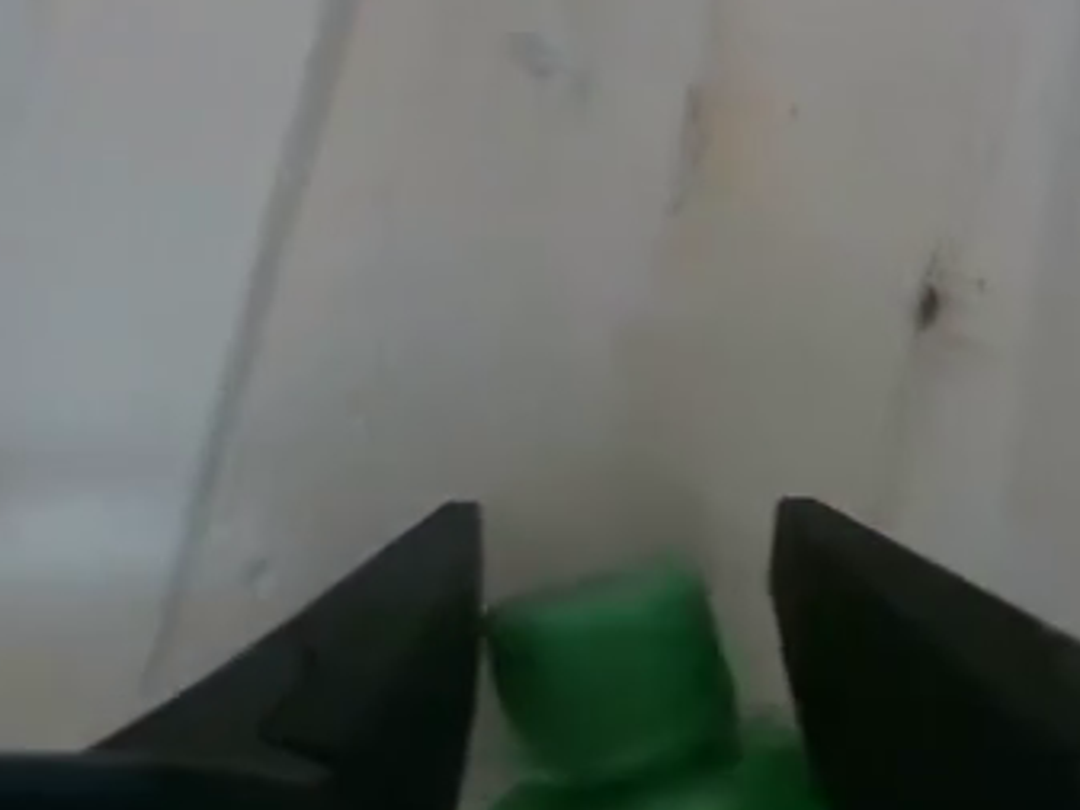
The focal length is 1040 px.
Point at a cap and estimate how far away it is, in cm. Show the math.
Position in the image: (604, 667)
Edges: (504, 707), (721, 648)
Apparent span = sqrt((721 - 504)^2 + (707 - 648)^2) = 225 px
Real span: about 2.1 cm
Depth = focal length * real span / apparent span = 1040 * 2.1 / 225 = 9.7 cm
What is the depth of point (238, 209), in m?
0.114
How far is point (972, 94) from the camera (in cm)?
12.4
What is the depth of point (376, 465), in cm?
11.2
